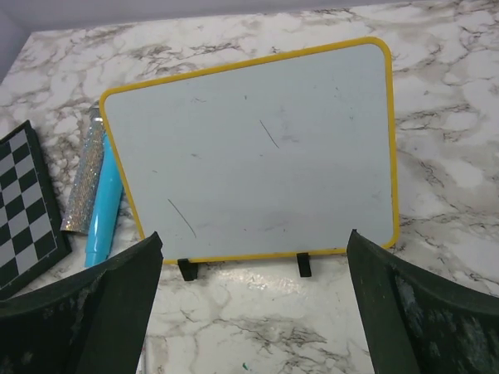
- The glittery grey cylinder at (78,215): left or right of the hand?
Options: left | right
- left
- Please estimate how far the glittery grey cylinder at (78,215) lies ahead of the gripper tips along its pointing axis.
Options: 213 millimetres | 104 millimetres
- 213 millimetres
